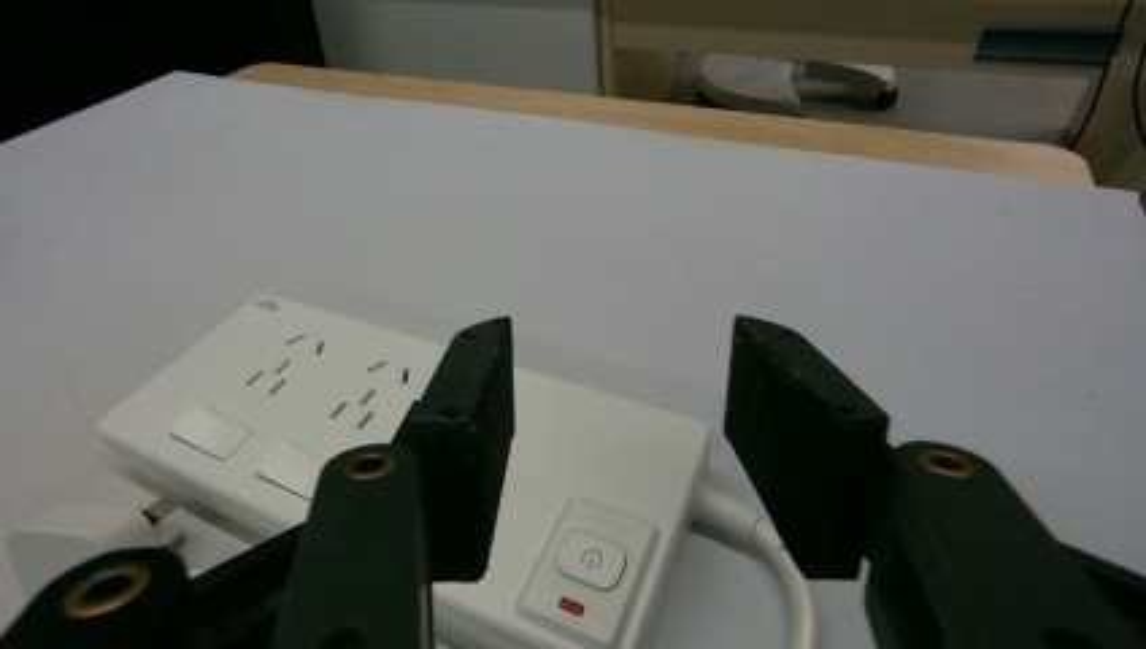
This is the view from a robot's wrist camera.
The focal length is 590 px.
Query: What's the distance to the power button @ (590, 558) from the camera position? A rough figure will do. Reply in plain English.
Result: That's 162 mm.
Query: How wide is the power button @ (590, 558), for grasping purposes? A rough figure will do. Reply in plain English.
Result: Best guess: 12 mm.
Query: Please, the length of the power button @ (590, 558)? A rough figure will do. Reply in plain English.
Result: I'd say 19 mm.
